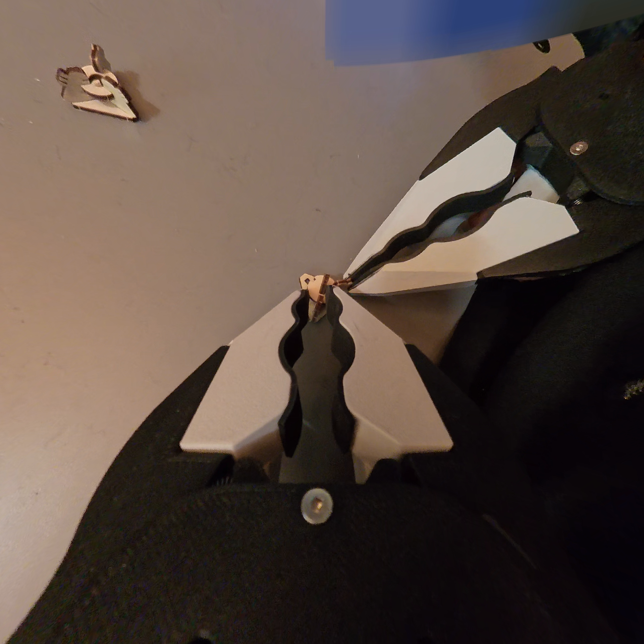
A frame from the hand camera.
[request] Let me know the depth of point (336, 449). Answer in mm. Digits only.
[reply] 150
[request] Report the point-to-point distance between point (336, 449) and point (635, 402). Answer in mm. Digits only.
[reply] 140
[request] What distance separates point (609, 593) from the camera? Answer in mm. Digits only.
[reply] 101
